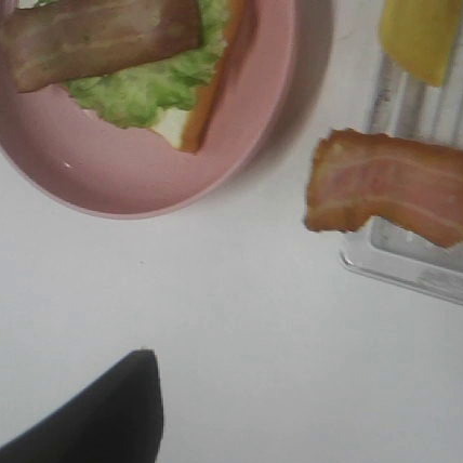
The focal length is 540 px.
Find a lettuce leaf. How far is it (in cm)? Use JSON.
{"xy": [131, 96], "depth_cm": 30.0}
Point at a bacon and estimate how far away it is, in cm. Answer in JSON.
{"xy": [422, 186], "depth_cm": 27.3}
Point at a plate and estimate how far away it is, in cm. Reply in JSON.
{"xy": [100, 168], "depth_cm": 32.9}
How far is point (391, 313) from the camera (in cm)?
29.7
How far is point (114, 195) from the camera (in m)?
0.320
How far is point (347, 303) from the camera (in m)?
0.303
